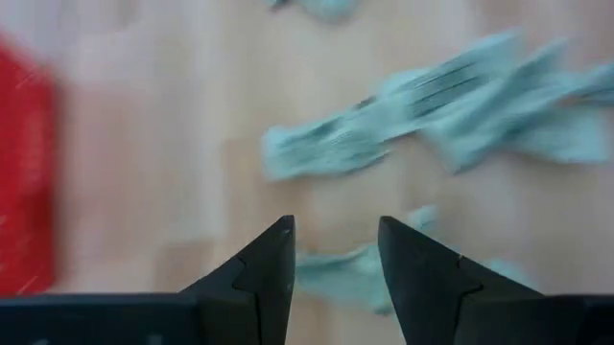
How far is the red basket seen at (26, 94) from the fingertips, broken down into sideways, up-down and forward-back? No need to be exact.
Left 16 cm, up 4 cm, forward 7 cm.
